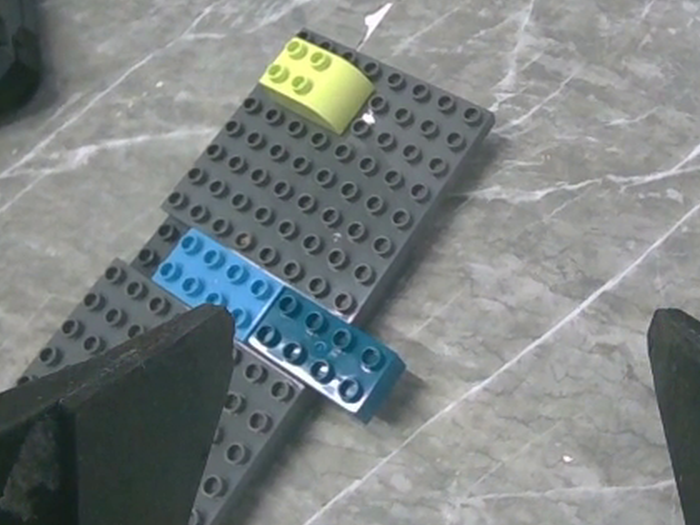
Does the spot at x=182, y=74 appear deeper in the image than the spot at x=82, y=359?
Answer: yes
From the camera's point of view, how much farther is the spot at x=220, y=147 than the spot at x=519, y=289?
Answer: Relative to the camera, the spot at x=220, y=147 is deeper than the spot at x=519, y=289 by 5.5 cm.
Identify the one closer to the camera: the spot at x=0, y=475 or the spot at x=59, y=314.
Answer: Measured from the camera, the closer of the spot at x=0, y=475 and the spot at x=59, y=314 is the spot at x=0, y=475.
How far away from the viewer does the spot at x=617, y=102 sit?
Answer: From the lens, the spot at x=617, y=102 is about 36.0 cm away.
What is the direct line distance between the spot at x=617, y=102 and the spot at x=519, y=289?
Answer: The distance of the spot at x=617, y=102 from the spot at x=519, y=289 is about 11.5 cm.
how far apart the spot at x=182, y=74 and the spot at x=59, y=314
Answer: As the crow flies, the spot at x=182, y=74 to the spot at x=59, y=314 is 15.5 cm.
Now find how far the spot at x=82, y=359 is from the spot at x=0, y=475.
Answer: The actual distance between the spot at x=0, y=475 and the spot at x=82, y=359 is close to 30.1 cm.
